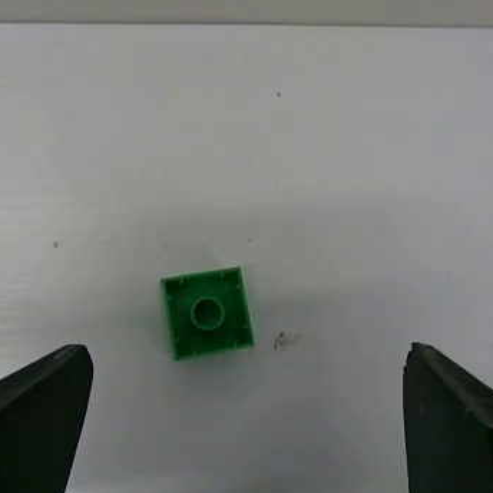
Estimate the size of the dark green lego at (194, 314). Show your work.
Actual size: about 3.3 cm
Edges: (166, 320), (247, 305)
Size in pixels = sqrt((247 - 166)^2 + (320 - 305)^2) = 82 px
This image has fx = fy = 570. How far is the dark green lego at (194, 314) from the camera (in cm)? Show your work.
Depth = focal length * actual size / size in pixels = 570 * 3.3 / 82 = 22.9 cm
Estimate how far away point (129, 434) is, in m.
0.226
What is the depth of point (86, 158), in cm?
23.4
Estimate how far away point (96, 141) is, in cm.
23.6
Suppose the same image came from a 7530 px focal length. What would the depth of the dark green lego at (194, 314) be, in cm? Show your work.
Depth = focal length * actual size / size in pixels = 7530 * 3.3 / 82 = 303.0 cm
